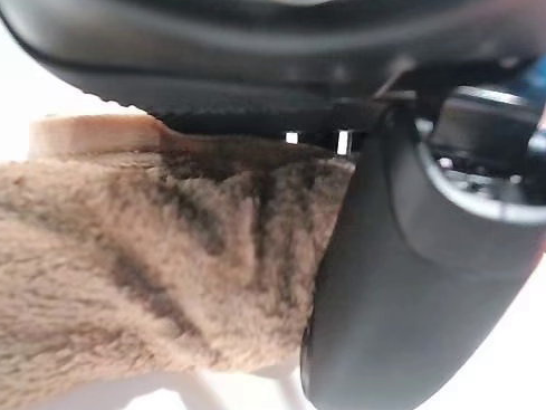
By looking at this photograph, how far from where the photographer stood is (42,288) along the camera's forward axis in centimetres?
9.5

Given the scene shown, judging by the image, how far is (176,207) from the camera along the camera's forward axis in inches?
3.48

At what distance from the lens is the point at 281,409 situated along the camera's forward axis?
4.82 inches

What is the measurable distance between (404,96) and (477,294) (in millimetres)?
40

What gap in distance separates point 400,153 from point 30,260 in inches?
3.82

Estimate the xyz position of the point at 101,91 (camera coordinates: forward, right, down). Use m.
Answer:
(0.065, -0.031, -0.020)

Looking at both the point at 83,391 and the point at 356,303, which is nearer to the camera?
the point at 356,303

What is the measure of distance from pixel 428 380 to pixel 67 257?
0.322 ft

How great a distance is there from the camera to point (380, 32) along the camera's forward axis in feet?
0.159

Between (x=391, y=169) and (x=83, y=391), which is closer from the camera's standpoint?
(x=391, y=169)

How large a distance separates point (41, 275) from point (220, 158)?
2.24 inches

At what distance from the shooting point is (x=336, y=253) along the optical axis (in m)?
0.079

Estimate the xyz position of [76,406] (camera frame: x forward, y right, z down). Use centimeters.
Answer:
(11.1, -6.3, 6.5)

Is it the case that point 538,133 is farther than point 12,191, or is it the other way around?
point 12,191

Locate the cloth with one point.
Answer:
(113,272)

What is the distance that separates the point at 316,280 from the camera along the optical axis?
0.289 feet

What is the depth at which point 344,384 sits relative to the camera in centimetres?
8.5

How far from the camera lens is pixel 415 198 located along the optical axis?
0.056 metres
